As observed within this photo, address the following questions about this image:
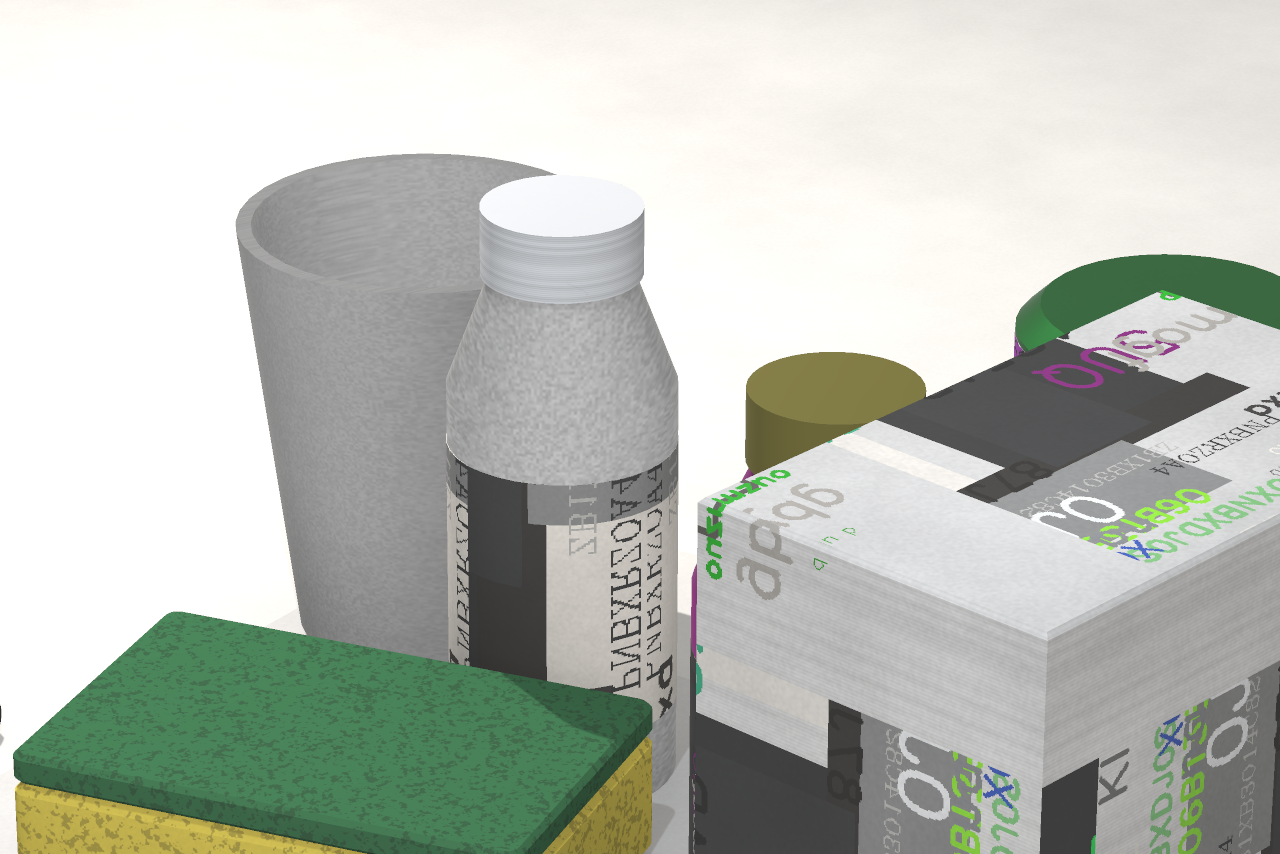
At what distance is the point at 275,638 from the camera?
103.0cm

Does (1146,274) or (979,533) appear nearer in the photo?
(979,533)

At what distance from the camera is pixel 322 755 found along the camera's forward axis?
98.8 cm

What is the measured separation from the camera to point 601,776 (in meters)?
0.987

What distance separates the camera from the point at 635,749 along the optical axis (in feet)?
3.297

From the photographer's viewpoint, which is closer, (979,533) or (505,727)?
(979,533)

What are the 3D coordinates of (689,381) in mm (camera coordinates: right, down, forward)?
(11, -10, 1216)

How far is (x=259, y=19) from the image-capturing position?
4.678 feet

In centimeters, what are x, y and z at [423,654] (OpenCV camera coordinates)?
(-4.2, 4.4, 108.4)

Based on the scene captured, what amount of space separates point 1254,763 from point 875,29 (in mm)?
661

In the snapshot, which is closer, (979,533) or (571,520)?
(979,533)

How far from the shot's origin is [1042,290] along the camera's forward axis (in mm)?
918

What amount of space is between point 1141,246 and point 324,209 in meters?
0.260

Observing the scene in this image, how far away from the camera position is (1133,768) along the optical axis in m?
0.755

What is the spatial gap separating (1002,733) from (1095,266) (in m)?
0.199

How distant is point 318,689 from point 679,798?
0.075m

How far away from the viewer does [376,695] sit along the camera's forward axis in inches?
39.73
